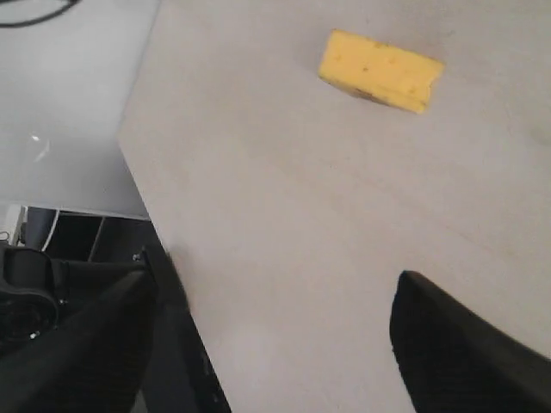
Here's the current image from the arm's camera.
Input: need distance the spot at (394, 166) to the yellow sponge located at (380, 70)
Output: roughly 6.3 cm
Input: Which one is deeper in the image, the yellow sponge located at (380, 70) or the spot at (345, 96)?
Output: the spot at (345, 96)
Input: Checking: how far is the spot at (461, 273) from my camera right now?
Output: roughly 23.1 cm
Input: Assess if the spot at (310, 303) is at a larger distance from the camera than the spot at (205, 285).
Output: no
Input: From the spot at (461, 273), how far is the spot at (310, 303)?
Output: roughly 12.1 cm
Input: How much more remote from the camera is the spot at (164, 309) than the spot at (394, 166)?
Output: roughly 19.2 cm
Input: Distance of the spot at (164, 309) relative to the spot at (205, 285)?
Output: roughly 5.9 cm
Input: Give me the depth of the spot at (222, 202).
Output: roughly 46.8 cm
